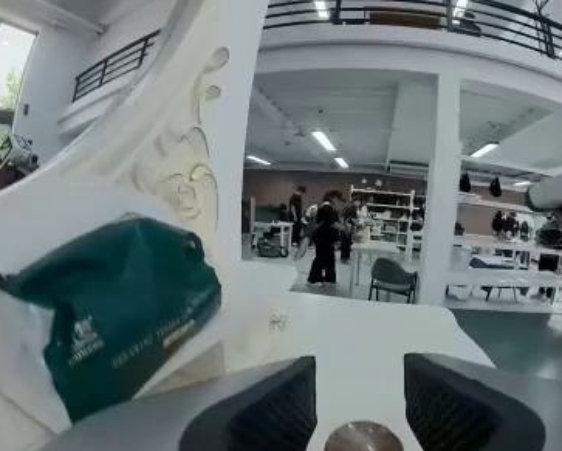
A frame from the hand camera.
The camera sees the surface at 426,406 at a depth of 59 mm.
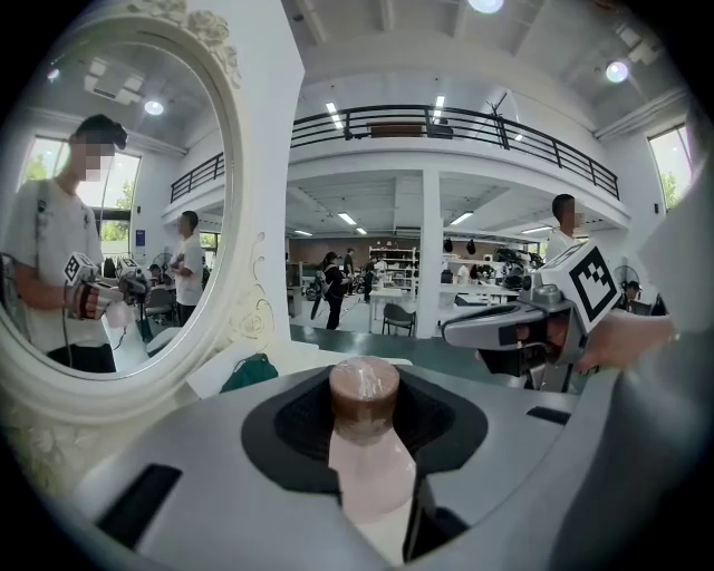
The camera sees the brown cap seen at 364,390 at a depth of 81 mm.
